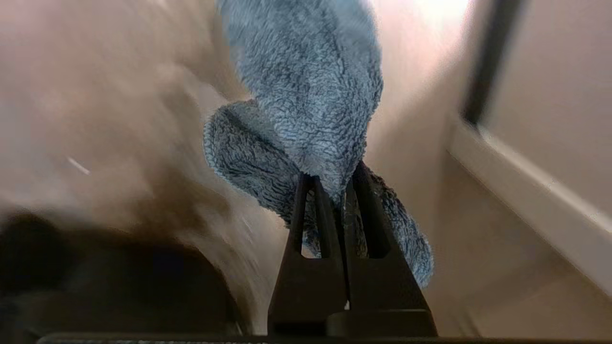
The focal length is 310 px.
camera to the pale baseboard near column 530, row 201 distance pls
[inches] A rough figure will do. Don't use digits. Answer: sixteen inches
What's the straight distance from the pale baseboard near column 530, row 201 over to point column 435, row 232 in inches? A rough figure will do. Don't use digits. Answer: fourteen inches
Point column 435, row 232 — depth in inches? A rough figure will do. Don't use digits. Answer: twenty-nine inches
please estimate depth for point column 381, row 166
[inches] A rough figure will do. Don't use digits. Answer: twenty-two inches
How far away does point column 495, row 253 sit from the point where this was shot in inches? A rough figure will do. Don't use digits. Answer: thirty-three inches
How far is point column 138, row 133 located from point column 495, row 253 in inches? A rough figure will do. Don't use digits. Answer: thirty-six inches
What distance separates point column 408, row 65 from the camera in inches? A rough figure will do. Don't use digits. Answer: eighteen inches
